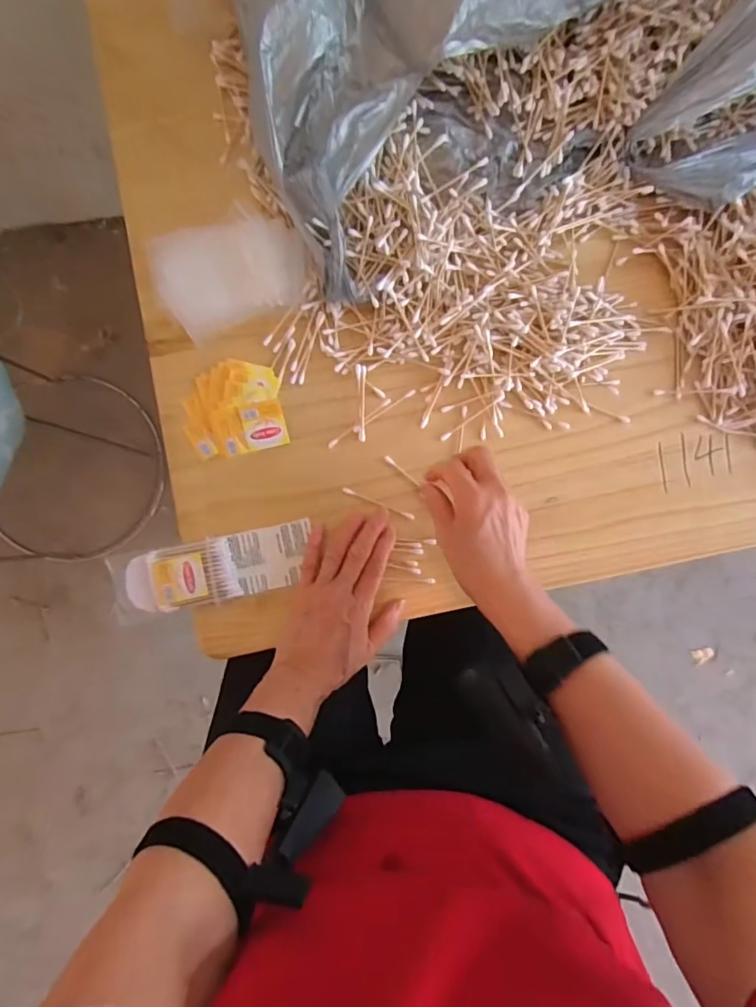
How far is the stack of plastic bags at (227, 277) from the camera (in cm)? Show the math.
Edge pixels: (157, 298), (306, 248)
Actual size: about 14.2 cm
Size in the image = sqrt((306 - 157)^2 + (298 - 248)^2) = 157 px
Focal length: about 520 px
Distance = focal length * actual size / size in the image = 520 * 14.2 / 157 = 47.0 cm
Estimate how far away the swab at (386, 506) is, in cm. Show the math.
Edge pixels: (341, 489), (414, 518)
Actual size: about 7.3 cm
Size in the image = sqrt((414 - 341)^2 + (518 - 489)^2) = 79 px
Distance = focal length * actual size / size in the image = 520 * 7.3 / 79 = 48.1 cm
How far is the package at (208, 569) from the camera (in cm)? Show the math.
Edge pixels: (114, 587), (305, 549)
Actual size: about 17.6 cm
Size in the image = sqrt((305 - 114)^2 + (587 - 549)^2) = 195 px
Distance = focal length * actual size / size in the image = 520 * 17.6 / 195 = 46.9 cm
